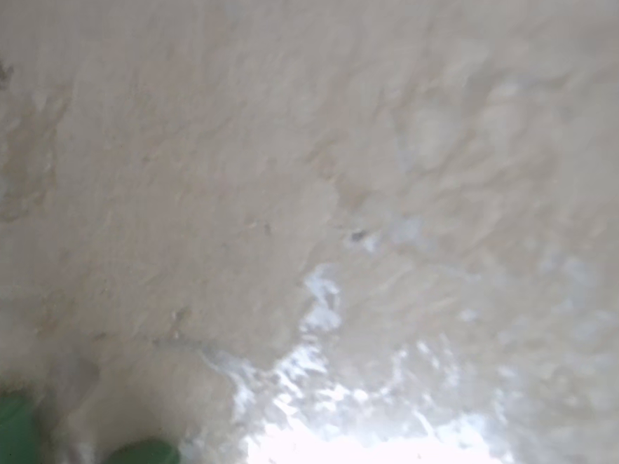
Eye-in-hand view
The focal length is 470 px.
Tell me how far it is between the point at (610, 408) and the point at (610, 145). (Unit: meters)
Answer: ~0.048 meters
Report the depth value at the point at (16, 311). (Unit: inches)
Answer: About 3.0 inches from the camera.
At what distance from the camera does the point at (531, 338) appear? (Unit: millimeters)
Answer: It's about 104 millimeters away.
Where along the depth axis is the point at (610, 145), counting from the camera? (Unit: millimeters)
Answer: Maybe 99 millimeters.
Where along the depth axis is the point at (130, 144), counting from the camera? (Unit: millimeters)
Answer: 76 millimeters.
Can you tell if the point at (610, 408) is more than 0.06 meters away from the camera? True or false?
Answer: true
